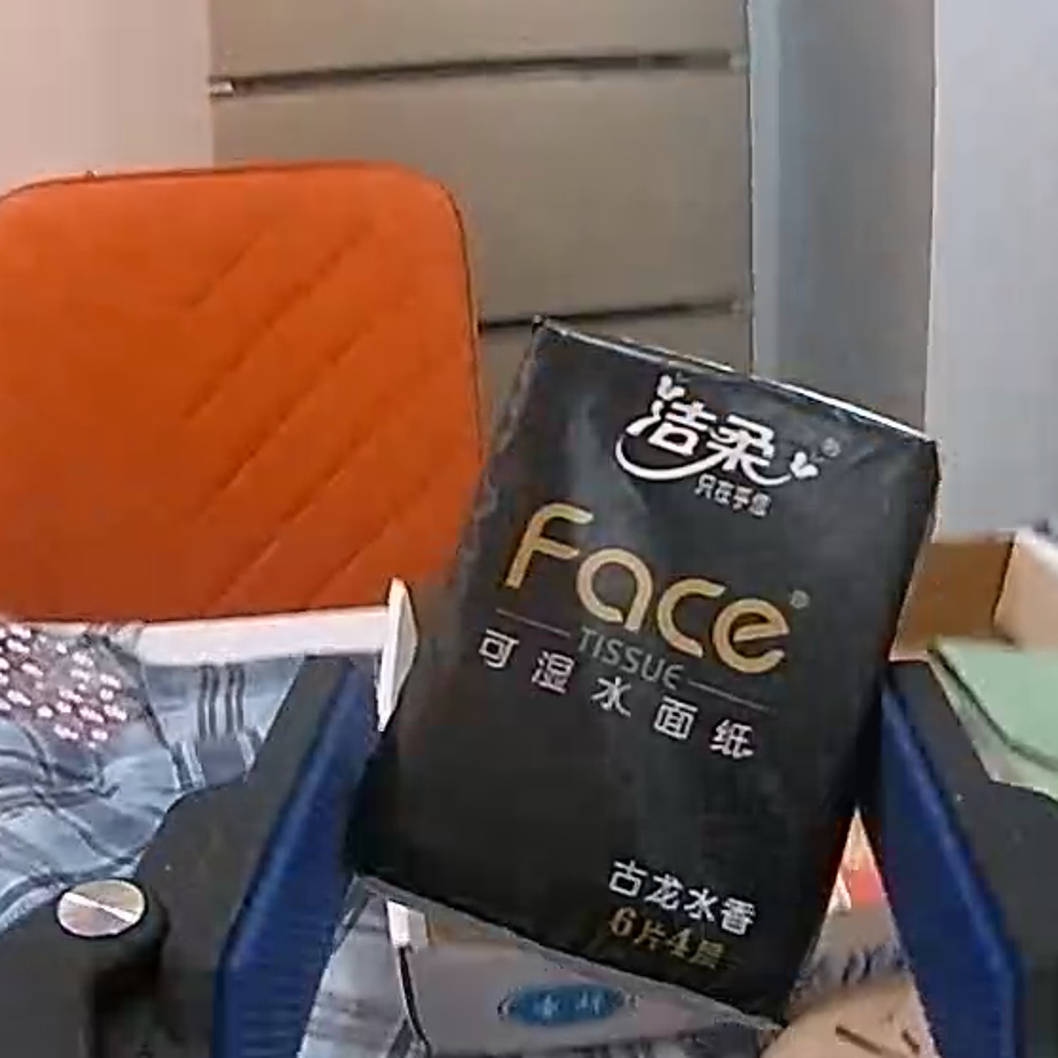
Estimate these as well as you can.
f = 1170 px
Q1. In standard image pixel coordinates, would the check x(the black tissue pack) < x(the green pouch) pass?
A1. Yes

Q2. Suppose the green pouch were placed in the black tissue pack's spot. Would it appear larger in the camera image than it does now?
A2. Yes

Q3. Looking from the camera, where would a wedge on the black tissue pack stop it from drifting sideways into the green pouch, right or left?
A3. Right

